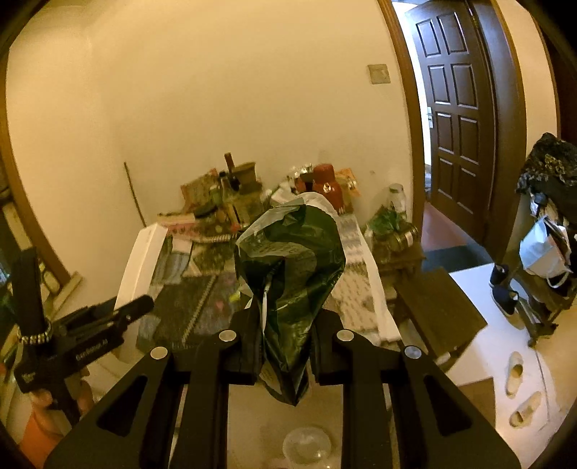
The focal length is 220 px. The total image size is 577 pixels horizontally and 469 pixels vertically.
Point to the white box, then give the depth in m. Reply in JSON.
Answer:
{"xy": [142, 267], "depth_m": 0.194}

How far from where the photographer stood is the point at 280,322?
8.1 centimetres

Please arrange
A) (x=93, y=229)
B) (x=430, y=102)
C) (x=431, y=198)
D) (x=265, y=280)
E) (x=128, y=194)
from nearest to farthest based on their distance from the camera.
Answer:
(x=265, y=280) → (x=93, y=229) → (x=128, y=194) → (x=430, y=102) → (x=431, y=198)

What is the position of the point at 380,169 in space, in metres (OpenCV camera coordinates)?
(0.437, -0.306, 0.889)

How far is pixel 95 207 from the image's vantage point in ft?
2.745

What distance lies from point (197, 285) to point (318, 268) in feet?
2.018

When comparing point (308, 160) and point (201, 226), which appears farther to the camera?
point (308, 160)

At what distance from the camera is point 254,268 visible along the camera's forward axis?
0.296 feet

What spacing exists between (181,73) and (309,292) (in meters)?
1.099

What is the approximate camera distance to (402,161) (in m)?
0.847

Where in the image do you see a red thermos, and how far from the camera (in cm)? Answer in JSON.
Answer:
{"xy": [326, 184], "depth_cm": 63.2}

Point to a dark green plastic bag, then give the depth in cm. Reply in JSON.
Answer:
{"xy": [292, 260], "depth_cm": 8.8}

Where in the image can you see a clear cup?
(307, 443)

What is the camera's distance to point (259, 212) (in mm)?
766

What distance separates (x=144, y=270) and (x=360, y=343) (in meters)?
0.212

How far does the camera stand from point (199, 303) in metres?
0.559

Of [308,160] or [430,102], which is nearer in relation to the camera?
[308,160]

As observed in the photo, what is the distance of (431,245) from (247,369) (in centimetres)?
178.6

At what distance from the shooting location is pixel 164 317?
53.5 centimetres

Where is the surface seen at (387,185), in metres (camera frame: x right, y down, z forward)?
(0.481, -0.242, 0.923)

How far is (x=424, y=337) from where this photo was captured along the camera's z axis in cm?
54.8
